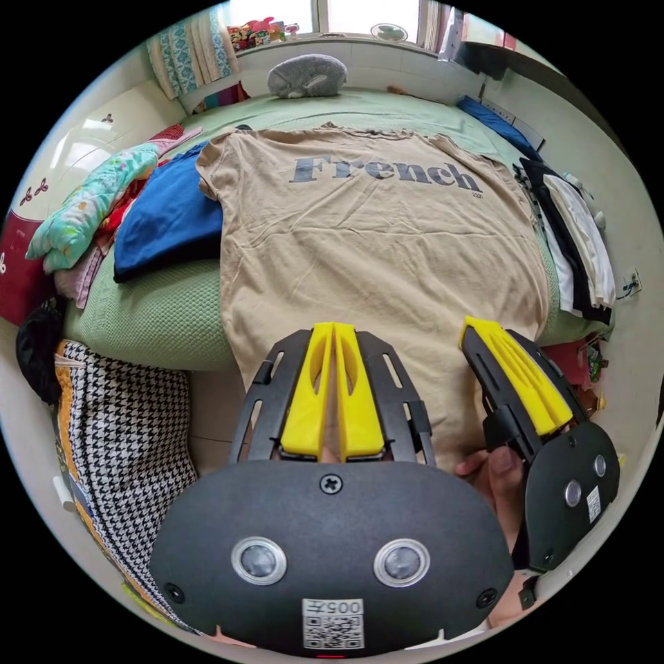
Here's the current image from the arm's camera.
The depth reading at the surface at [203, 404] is 0.70 metres.
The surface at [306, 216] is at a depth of 0.28 metres.
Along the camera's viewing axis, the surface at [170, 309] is 0.26 metres out.
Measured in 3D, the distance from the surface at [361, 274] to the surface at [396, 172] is 0.27 metres.
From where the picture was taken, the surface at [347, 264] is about 0.26 metres away.
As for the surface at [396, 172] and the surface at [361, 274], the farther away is the surface at [396, 172].
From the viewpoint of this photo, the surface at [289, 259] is 0.26 metres away.
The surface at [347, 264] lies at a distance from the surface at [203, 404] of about 0.84 metres.
